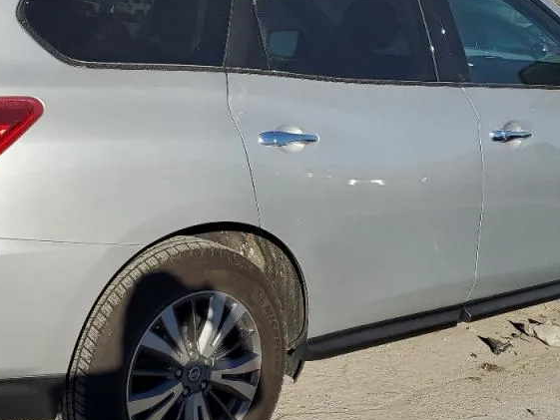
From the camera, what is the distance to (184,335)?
123 inches

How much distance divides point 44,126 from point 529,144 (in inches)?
83.1

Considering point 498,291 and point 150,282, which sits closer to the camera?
point 150,282

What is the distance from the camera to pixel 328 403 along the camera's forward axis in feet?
13.3

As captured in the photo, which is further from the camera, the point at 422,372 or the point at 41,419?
the point at 422,372

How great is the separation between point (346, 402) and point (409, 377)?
439 mm

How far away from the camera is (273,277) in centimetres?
341

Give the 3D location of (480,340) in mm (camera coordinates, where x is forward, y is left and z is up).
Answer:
(4947, -962, -628)

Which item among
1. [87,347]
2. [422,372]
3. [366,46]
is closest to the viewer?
[87,347]

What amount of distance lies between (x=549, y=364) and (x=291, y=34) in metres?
2.14

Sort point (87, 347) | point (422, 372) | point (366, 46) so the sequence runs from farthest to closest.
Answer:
point (422, 372) > point (366, 46) > point (87, 347)

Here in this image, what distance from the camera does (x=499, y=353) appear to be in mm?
4779

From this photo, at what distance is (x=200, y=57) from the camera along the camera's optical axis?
126 inches

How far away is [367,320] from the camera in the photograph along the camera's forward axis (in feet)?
12.1

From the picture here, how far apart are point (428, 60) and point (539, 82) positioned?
2.26ft

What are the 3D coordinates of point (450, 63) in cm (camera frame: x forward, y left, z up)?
(392, -66, 57)

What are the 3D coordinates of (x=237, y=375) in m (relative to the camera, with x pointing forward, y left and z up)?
(3.26, 0.14, -0.53)

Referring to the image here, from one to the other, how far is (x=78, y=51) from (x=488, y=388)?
2.38 meters

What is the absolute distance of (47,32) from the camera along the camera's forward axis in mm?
2866

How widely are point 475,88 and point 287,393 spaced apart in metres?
1.44

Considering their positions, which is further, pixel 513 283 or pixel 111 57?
pixel 513 283

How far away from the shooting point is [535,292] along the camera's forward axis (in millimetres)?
4318

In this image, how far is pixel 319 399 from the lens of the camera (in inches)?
161
